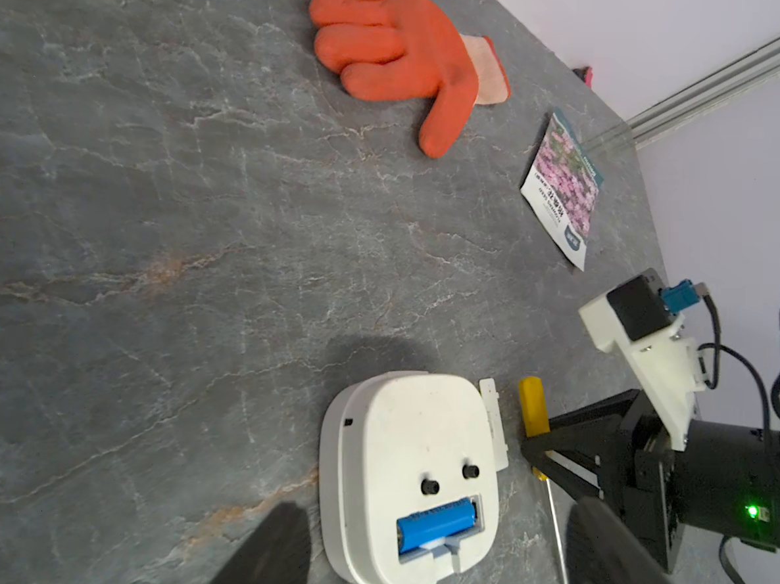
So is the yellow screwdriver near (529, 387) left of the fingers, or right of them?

right

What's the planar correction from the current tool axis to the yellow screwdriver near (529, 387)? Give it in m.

Go 0.072 m right and 0.129 m down.

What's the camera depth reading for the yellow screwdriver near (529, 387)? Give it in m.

Estimated at 0.327 m.

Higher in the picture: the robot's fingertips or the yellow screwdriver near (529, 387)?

The yellow screwdriver near (529, 387) is higher in the picture.

